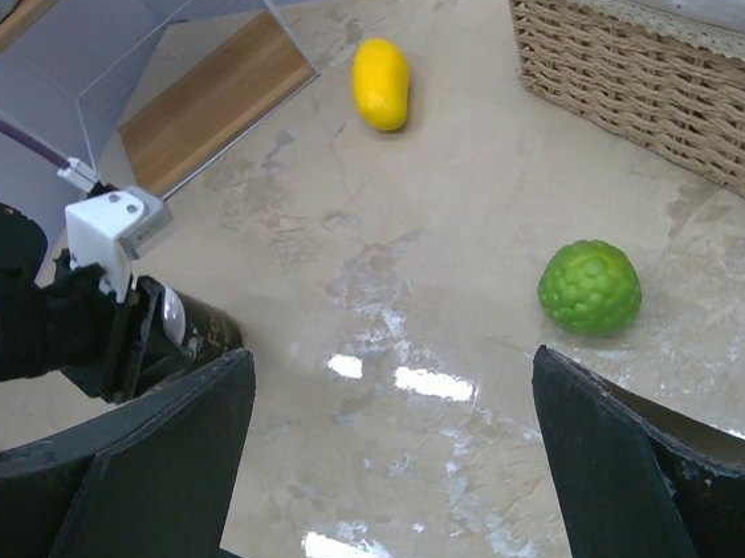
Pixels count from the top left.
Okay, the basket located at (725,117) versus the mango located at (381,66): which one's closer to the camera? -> the basket
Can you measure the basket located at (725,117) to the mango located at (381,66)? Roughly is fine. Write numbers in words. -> thirteen inches
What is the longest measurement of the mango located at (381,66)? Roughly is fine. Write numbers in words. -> four inches
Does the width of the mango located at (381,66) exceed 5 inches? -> no
